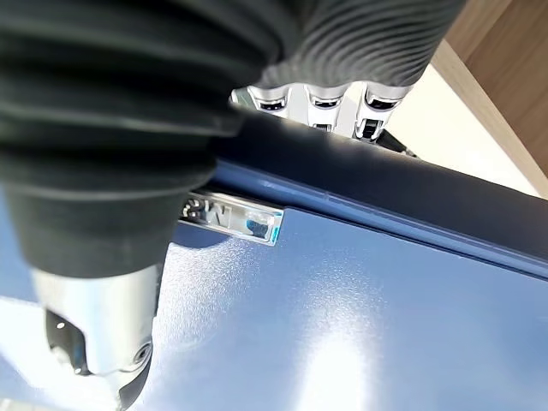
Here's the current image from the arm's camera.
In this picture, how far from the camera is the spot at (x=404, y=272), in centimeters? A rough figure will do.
~10 centimeters

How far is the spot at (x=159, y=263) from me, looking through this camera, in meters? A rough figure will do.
~0.09 meters

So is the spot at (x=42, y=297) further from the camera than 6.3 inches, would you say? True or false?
false

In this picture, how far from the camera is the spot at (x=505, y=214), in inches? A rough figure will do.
~4 inches

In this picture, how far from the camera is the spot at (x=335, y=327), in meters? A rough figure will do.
~0.11 meters

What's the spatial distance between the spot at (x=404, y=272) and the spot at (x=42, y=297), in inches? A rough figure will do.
~4 inches

